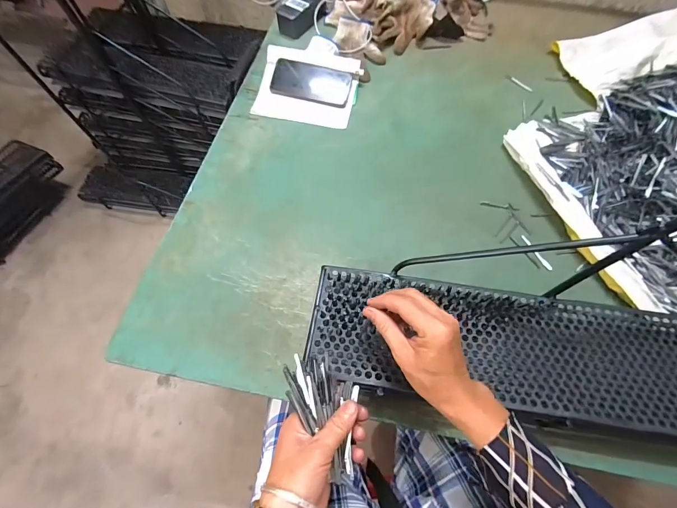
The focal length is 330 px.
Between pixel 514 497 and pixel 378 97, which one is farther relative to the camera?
pixel 378 97

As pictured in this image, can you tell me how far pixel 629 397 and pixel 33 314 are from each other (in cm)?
150.0

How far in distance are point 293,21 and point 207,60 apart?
41.6 centimetres

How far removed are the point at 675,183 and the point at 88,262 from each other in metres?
1.53

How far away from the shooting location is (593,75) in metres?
0.73

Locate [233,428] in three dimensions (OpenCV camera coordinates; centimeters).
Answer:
(-31.4, 52.5, 99.4)

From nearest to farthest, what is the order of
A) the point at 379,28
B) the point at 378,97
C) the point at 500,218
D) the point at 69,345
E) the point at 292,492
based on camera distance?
the point at 292,492 → the point at 500,218 → the point at 378,97 → the point at 379,28 → the point at 69,345

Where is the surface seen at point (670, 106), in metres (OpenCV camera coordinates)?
(0.605, -0.269, 0.603)

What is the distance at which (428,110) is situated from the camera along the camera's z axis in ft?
2.19

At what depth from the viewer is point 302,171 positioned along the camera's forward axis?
0.60 m

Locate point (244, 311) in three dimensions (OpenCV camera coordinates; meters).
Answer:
(-0.137, 0.084, 0.483)

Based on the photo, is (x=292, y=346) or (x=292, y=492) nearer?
(x=292, y=492)

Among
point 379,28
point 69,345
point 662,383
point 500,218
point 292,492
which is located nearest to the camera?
point 292,492

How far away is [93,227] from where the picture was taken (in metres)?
1.18

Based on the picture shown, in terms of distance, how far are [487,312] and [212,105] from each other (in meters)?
0.98

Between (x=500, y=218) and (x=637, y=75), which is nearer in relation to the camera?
(x=500, y=218)

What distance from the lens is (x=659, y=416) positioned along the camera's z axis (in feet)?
1.23

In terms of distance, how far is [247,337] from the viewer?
1.529 feet

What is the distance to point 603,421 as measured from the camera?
36.8 centimetres

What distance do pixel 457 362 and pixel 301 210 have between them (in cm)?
35.2

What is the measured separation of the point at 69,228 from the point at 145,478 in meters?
0.86

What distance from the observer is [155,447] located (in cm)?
97.1

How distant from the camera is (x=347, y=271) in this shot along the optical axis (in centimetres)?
44.2
